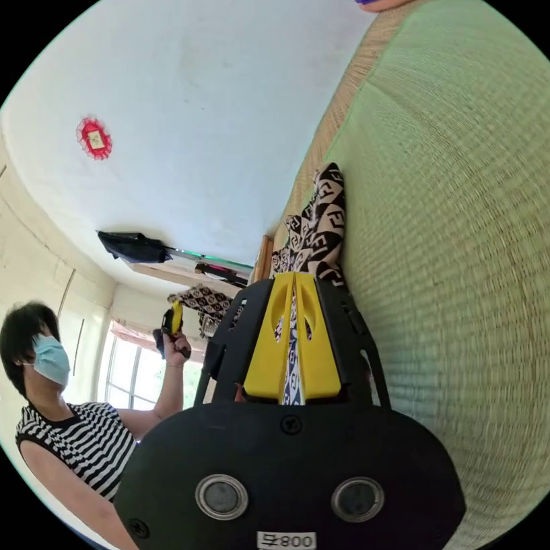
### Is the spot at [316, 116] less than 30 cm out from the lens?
No

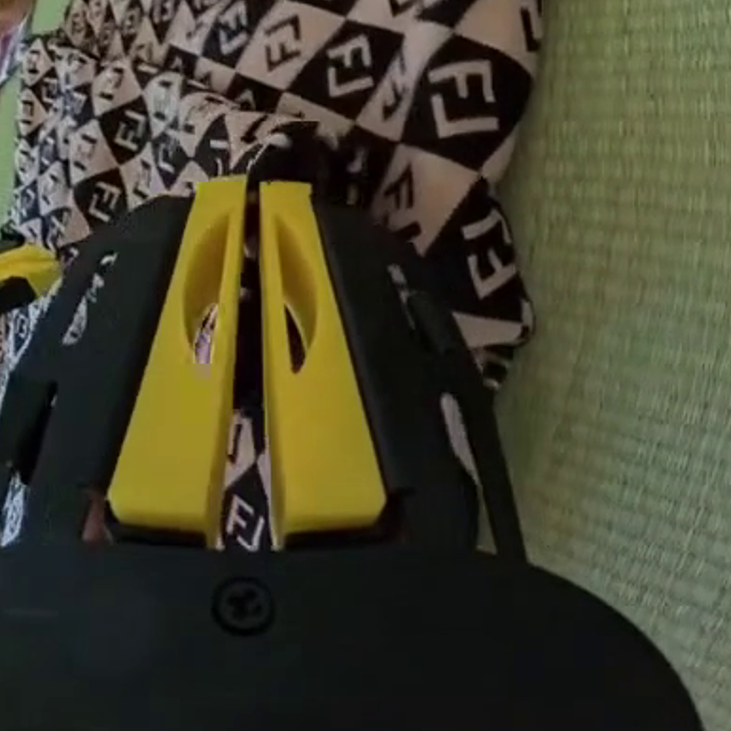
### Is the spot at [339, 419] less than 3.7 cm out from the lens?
No

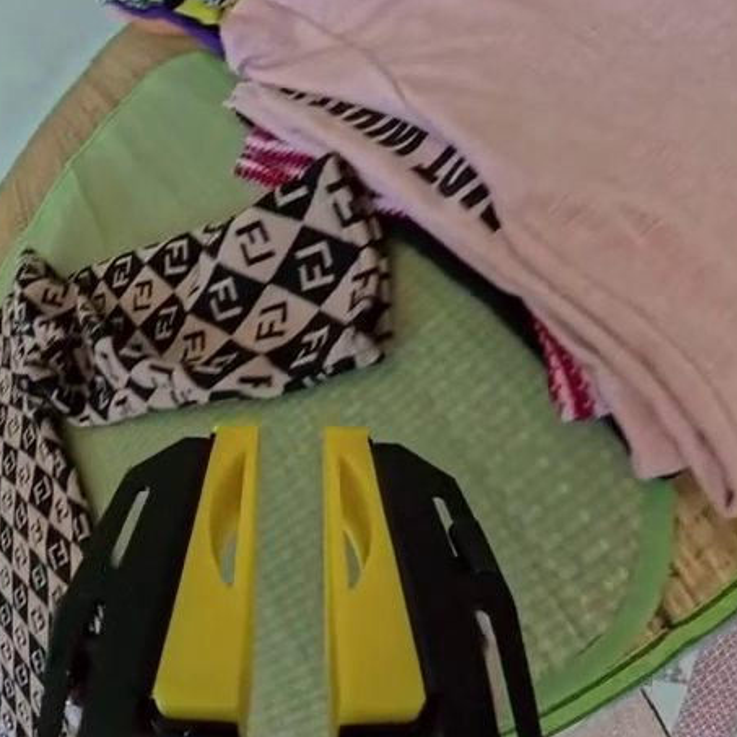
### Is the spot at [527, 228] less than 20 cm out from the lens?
Yes

